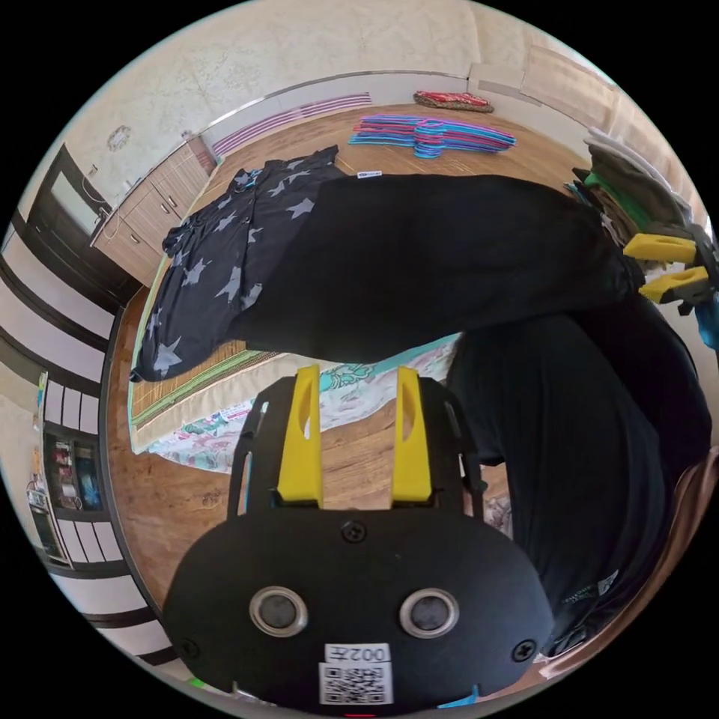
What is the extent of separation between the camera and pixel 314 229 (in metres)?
0.302

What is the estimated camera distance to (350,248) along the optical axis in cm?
27.0

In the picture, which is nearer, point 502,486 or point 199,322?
point 199,322

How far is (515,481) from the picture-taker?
0.564 feet

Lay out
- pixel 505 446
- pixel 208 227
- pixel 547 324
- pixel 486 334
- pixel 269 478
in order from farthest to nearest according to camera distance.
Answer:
pixel 208 227 → pixel 486 334 → pixel 505 446 → pixel 547 324 → pixel 269 478

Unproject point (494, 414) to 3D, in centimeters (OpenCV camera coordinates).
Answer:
(15.3, 5.7, 21.8)

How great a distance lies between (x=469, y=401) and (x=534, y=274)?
18.5 cm

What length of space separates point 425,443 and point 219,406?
0.907ft

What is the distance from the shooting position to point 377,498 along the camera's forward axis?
70.7cm

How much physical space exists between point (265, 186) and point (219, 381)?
1.880 feet

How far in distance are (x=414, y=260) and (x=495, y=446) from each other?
28.2 centimetres

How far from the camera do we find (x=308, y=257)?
11.18 inches

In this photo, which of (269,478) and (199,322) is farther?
(199,322)

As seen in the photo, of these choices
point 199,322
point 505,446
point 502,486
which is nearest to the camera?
point 505,446

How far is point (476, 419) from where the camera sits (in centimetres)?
26.5

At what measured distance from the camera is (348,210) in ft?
0.965

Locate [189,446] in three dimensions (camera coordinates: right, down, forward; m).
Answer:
(-0.315, 0.146, 0.289)

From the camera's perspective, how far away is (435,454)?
0.072 m

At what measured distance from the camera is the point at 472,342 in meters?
0.256

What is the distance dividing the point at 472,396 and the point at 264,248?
0.403 meters

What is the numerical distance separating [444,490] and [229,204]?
79.9 cm

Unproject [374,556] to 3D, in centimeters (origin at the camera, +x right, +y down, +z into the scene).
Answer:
(0.2, 4.7, 4.0)

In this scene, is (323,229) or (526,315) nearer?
(526,315)
